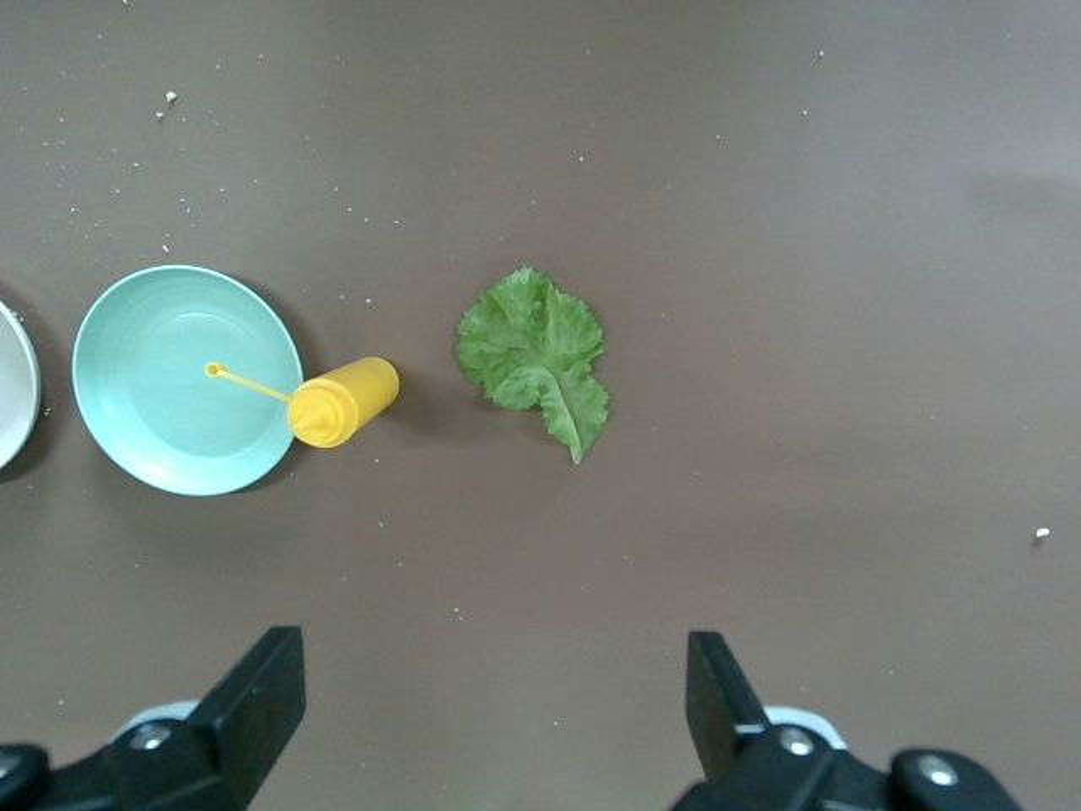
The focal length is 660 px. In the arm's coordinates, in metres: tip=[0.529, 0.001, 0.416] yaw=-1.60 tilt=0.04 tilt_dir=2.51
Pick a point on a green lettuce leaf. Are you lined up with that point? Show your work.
Green lettuce leaf: at (531, 338)
Going straight down, the gripper lands at: (539, 404)
Offset right in the image ≈ -0.006 m
Offset up in the image ≈ 0.059 m
Image right, in the arm's axes = (cos(yaw), sin(yaw)) = (cos(-1.60), sin(-1.60)) = (-0.029, -1.000)
Image up, in the arm's axes = (-sin(yaw), cos(yaw)) = (1.000, -0.029)
Move = offset right × image right + offset up × image up = -0.006 × (-0.029, -1.000) + 0.059 × (1.000, -0.029) = (0.059, 0.004) m
New position = tip + move = (0.529, 0.001) + (0.059, 0.004) = (0.588, 0.005) m
Distance to move = √(0.059² + 0.004²) = 0.059 m
Lined up (within 0.02 m)? 0.059 ≥ 0.02, so no
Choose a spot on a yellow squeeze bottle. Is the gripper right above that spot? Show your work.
Yellow squeeze bottle: at (331, 404)
Going straight down, the gripper lands at: (539, 404)
Offset right in the image ≈ -0.132 m
Offset up in the image ≈ 0.024 m
Image right, in the arm's axes = (cos(yaw), sin(yaw)) = (cos(-1.60), sin(-1.60)) = (-0.029, -1.000)
Image up, in the arm's axes = (-sin(yaw), cos(yaw)) = (1.000, -0.029)
Move = offset right × image right + offset up × image up = -0.132 × (-0.029, -1.000) + 0.024 × (1.000, -0.029) = (0.028, 0.131) m
New position = tip + move = (0.529, 0.001) + (0.028, 0.131) = (0.557, 0.132) m
Distance to move = √(0.028² + 0.131²) = 0.134 m
Lined up (within 0.02 m)? 0.134 ≥ 0.02, so no
